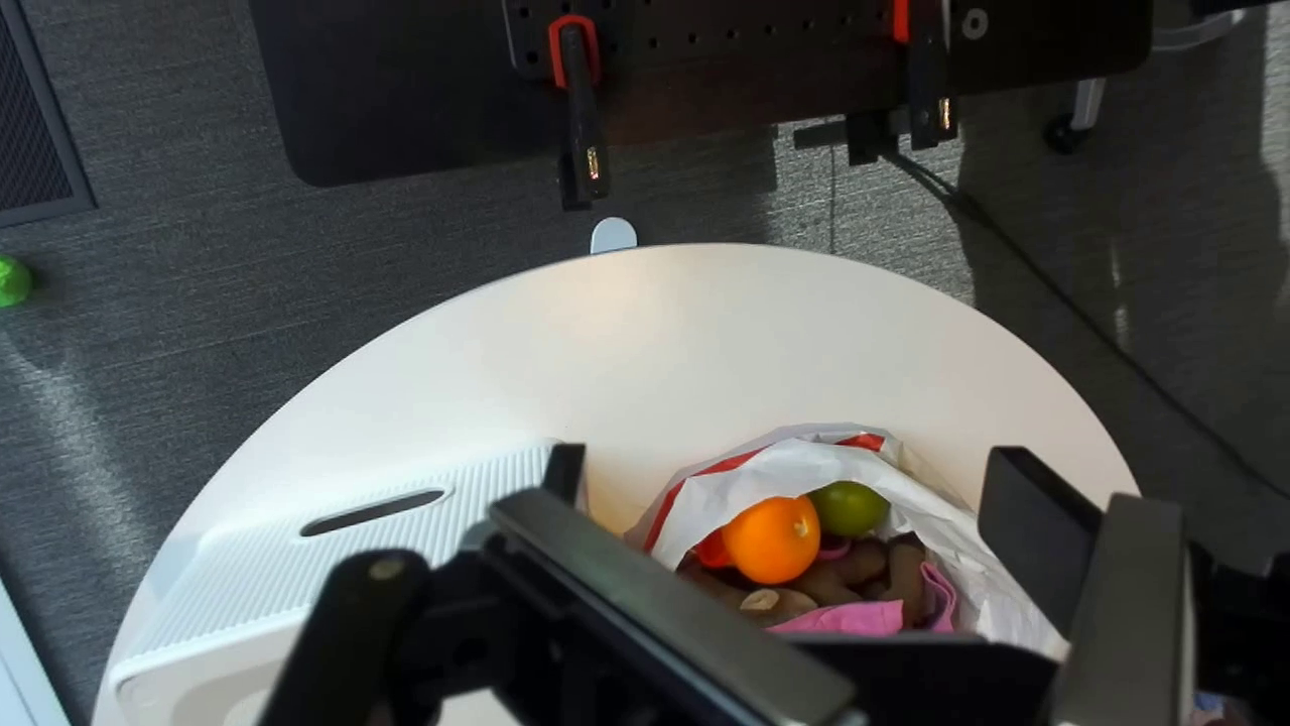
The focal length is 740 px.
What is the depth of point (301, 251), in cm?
128.0
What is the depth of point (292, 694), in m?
0.08
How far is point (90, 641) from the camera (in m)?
1.38
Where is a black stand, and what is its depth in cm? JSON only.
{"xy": [403, 101], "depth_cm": 49.3}
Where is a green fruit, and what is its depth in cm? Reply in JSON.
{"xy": [850, 509], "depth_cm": 57.4}
